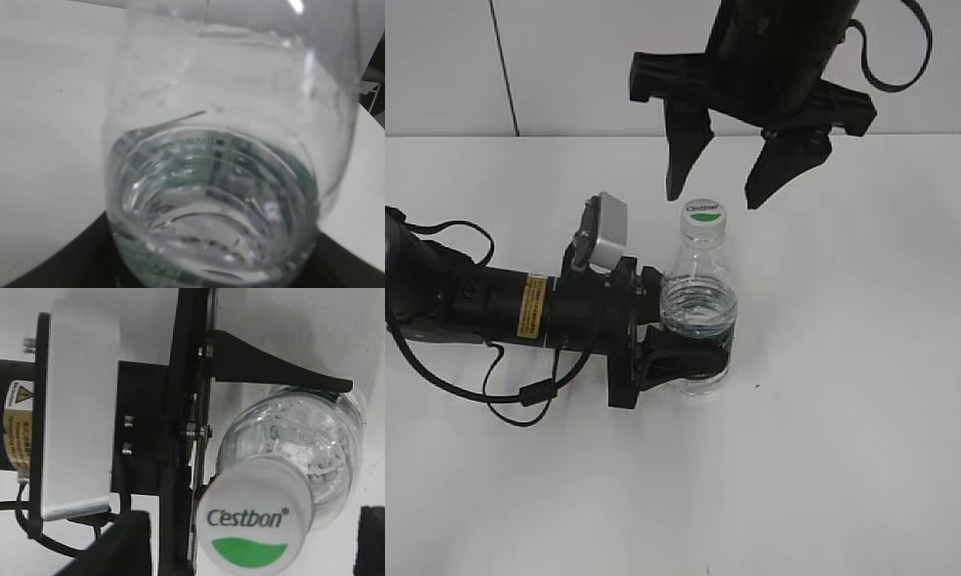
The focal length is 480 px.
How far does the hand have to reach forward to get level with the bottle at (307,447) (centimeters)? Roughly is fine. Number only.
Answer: 6
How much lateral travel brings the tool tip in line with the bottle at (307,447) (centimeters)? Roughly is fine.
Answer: right 2
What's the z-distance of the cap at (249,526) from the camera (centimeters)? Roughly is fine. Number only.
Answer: 12
